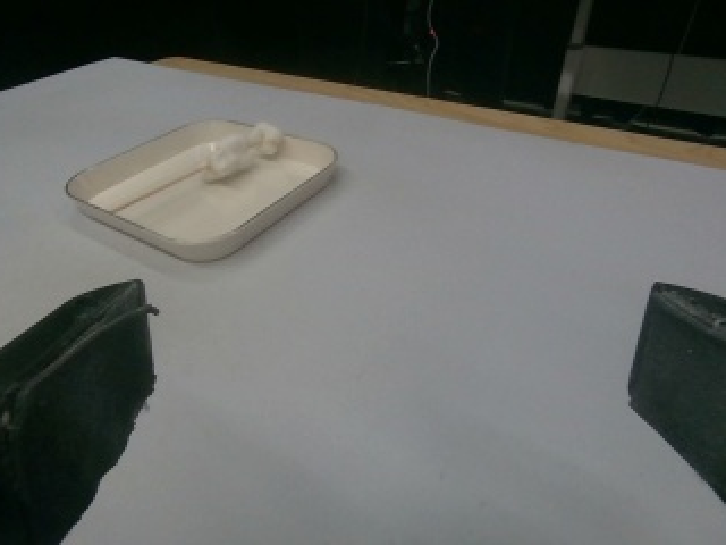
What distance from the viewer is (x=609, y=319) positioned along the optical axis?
24.6 centimetres

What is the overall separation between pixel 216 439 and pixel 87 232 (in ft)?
0.632

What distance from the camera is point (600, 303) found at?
255 mm

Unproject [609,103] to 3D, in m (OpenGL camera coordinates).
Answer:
(0.794, 0.547, -1.626)

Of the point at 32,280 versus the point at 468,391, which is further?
the point at 32,280

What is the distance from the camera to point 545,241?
11.76 inches

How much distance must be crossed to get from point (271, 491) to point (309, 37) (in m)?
1.696

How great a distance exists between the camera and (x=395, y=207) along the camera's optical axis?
13.08 inches

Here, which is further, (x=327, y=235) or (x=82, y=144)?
(x=82, y=144)

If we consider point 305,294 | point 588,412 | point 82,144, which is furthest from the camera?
point 82,144

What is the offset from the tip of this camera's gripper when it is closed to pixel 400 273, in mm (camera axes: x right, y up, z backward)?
(17, 6, -164)

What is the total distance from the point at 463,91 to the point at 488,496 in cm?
186.2

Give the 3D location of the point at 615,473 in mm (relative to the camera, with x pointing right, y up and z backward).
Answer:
(92, -73, -183)

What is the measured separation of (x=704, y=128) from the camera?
5.126 feet

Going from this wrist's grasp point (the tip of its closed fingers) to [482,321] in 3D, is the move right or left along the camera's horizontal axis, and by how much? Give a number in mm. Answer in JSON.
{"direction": "right", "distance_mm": 55}

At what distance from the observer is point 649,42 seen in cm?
148.5

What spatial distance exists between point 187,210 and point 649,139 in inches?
15.66

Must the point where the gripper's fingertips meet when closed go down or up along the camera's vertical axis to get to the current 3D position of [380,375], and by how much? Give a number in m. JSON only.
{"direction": "down", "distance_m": 0.039}

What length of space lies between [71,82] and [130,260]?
0.420 meters

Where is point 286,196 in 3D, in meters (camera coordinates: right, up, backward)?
(-0.048, 0.048, -0.310)

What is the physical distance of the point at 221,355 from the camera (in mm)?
228

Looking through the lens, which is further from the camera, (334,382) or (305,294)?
(305,294)

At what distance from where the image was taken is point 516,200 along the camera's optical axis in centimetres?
33.8

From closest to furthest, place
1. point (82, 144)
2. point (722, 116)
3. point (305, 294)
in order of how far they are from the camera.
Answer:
1. point (305, 294)
2. point (82, 144)
3. point (722, 116)

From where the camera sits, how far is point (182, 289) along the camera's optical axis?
265 millimetres

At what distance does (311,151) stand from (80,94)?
34.7cm

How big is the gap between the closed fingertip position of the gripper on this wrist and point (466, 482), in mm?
102
